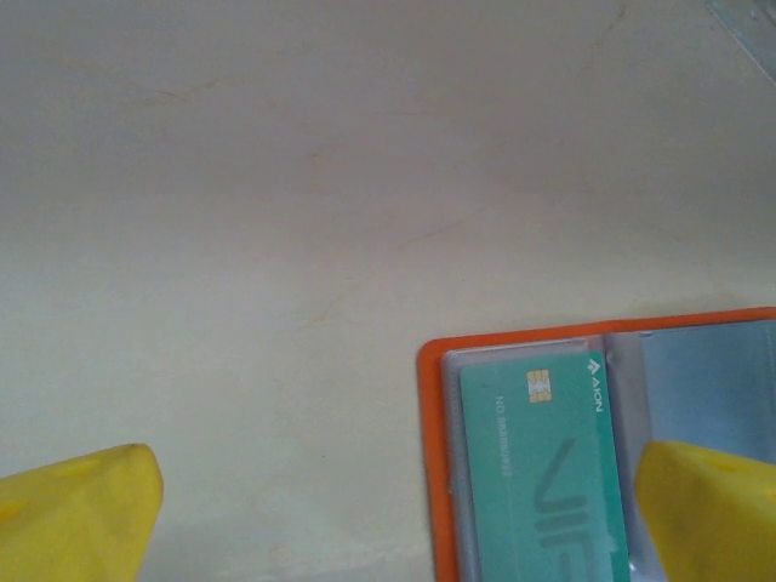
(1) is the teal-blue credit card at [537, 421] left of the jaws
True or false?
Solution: False.
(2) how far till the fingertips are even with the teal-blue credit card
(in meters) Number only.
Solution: 0.062
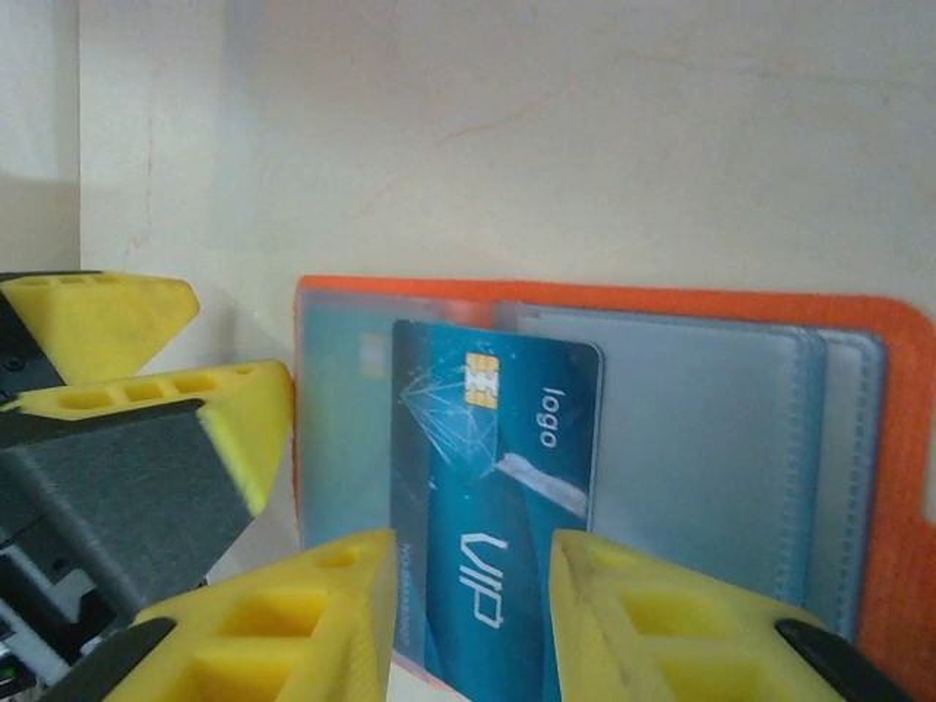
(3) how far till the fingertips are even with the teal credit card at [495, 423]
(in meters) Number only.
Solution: 0.039
